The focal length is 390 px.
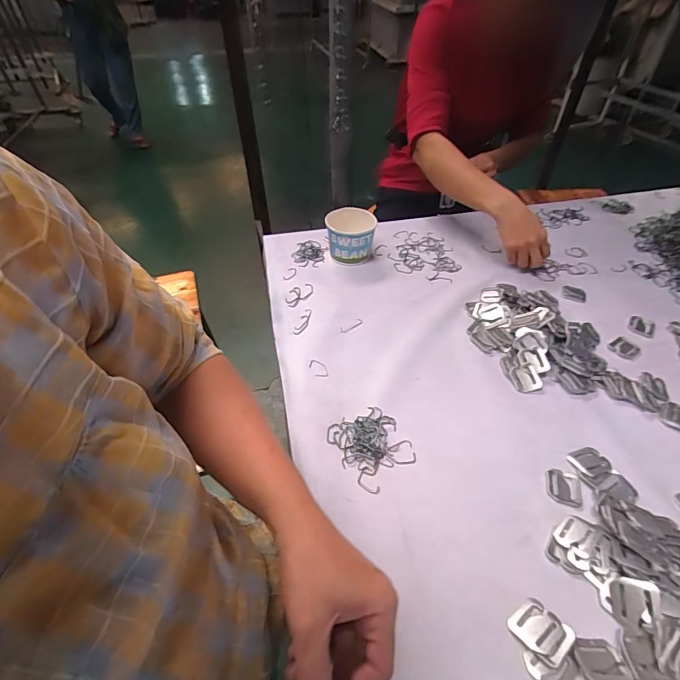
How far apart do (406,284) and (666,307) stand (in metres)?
0.428

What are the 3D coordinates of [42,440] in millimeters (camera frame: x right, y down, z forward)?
(-136, 46, 178)

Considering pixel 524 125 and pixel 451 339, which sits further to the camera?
pixel 524 125

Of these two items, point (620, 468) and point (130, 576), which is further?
point (620, 468)

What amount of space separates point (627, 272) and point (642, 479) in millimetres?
427

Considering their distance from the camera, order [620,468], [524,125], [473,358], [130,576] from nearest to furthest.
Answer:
[130,576] < [620,468] < [473,358] < [524,125]

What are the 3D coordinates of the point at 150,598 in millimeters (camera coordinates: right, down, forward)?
(-96, 130, 195)

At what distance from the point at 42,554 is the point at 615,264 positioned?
879mm

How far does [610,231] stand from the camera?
80.5 centimetres

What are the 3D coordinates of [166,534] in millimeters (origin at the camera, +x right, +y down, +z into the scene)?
(-96, 107, 214)

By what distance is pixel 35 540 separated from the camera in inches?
6.71

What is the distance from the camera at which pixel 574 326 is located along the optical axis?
23.15 inches

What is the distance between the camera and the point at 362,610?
0.245 meters

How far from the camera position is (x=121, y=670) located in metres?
0.180

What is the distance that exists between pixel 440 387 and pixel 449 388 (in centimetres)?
1.2

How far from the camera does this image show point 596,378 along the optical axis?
1.755ft

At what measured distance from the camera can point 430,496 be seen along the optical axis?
43.8 cm

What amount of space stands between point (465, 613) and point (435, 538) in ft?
0.219

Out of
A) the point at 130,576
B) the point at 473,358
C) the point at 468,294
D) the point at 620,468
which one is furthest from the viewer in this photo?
the point at 468,294

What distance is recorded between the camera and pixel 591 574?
0.376 meters

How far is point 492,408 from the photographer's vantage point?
519 millimetres

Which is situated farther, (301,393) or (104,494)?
(301,393)

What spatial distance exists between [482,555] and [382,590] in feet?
0.628
